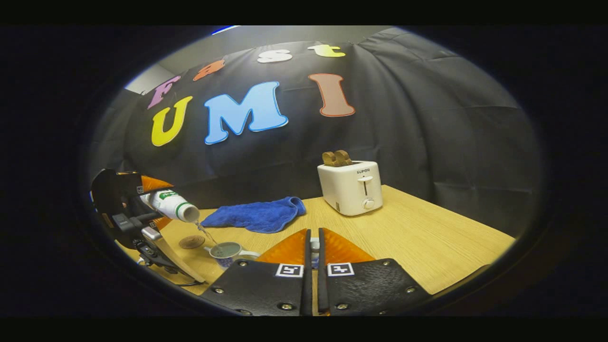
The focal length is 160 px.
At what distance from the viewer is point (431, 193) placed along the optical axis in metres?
0.541

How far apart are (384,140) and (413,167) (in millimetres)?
195

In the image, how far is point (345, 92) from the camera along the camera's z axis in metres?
0.506

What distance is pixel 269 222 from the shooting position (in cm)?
44.5

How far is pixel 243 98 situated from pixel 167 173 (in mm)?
583

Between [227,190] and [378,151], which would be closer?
[378,151]

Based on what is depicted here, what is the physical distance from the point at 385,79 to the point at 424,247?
74.1 cm

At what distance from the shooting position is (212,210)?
25.91 inches

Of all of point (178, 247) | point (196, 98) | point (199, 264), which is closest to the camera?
point (199, 264)

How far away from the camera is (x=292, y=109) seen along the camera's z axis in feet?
1.719

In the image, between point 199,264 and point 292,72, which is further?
point 292,72

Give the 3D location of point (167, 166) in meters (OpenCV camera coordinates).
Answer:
(-0.697, -0.114, 0.596)

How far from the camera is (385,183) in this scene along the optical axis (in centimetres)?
58.1

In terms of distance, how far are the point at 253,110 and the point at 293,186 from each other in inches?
14.94

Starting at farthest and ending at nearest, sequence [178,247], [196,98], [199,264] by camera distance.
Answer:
[196,98]
[178,247]
[199,264]

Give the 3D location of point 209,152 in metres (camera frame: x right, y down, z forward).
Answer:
(-0.389, -0.164, 0.581)

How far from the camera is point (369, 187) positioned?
325 mm

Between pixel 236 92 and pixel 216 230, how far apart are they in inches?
24.47

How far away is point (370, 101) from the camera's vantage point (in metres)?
0.510

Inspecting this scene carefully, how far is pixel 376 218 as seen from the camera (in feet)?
1.080

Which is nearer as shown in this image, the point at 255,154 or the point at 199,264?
the point at 199,264

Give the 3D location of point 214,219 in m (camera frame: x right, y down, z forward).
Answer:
(-0.304, 0.134, 0.491)

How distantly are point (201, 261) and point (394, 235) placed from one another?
16.20 inches
